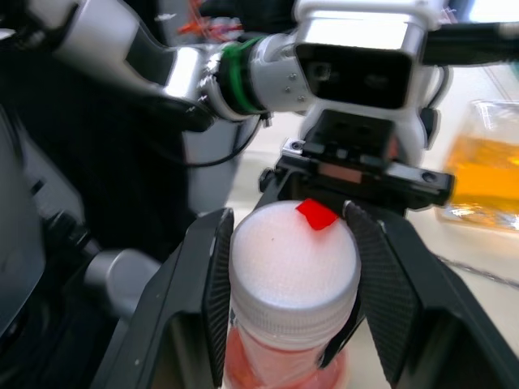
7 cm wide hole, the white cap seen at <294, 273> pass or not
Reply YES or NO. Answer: YES
